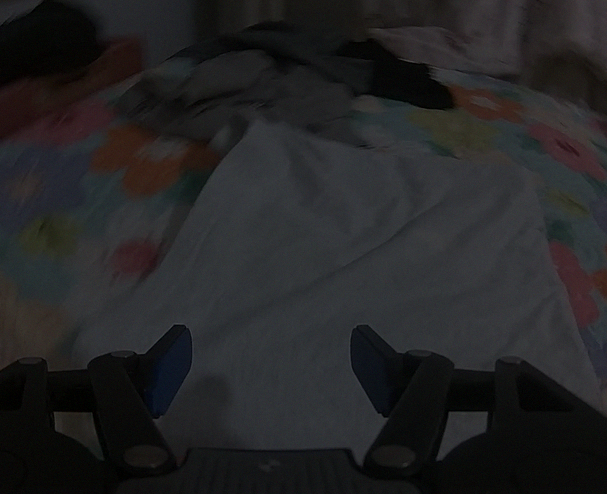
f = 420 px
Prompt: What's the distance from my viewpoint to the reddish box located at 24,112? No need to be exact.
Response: Approx. 499 mm

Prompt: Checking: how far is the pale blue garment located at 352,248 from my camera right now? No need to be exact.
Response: Approx. 335 mm

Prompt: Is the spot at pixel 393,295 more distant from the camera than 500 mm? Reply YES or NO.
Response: NO

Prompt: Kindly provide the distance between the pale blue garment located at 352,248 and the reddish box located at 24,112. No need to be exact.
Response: Approx. 513 mm

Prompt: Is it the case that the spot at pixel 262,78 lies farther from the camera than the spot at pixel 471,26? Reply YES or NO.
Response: NO

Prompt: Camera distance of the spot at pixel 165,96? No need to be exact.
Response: Approx. 475 mm

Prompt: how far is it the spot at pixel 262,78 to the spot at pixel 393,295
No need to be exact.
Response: Approx. 370 mm

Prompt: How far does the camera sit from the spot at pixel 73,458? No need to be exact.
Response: Approx. 55 mm

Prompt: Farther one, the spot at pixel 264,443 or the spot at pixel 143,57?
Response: The spot at pixel 143,57

